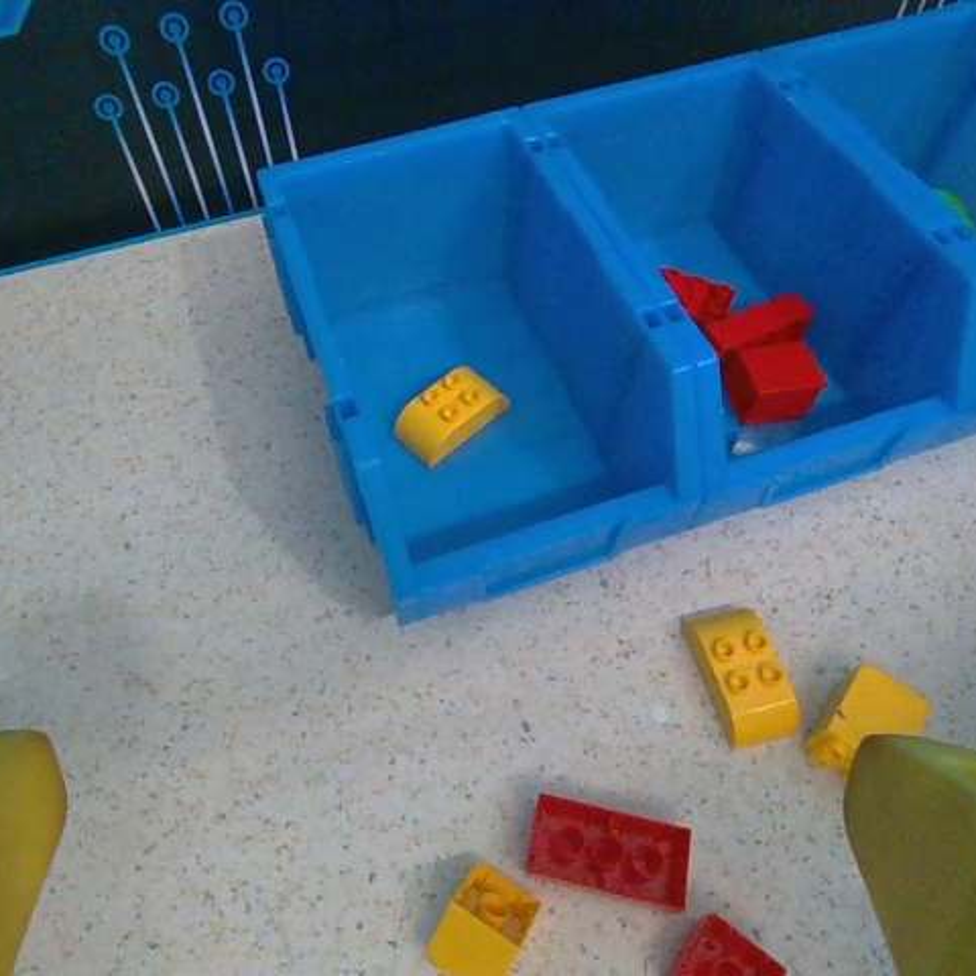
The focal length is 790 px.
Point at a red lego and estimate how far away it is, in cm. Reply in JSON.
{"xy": [625, 855], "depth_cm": 32.1}
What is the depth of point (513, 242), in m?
0.49
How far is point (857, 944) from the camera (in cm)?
31.9
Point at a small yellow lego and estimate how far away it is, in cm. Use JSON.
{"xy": [462, 401], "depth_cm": 44.7}
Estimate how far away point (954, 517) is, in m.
0.42
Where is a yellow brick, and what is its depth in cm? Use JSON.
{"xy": [873, 702], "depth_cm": 33.9}
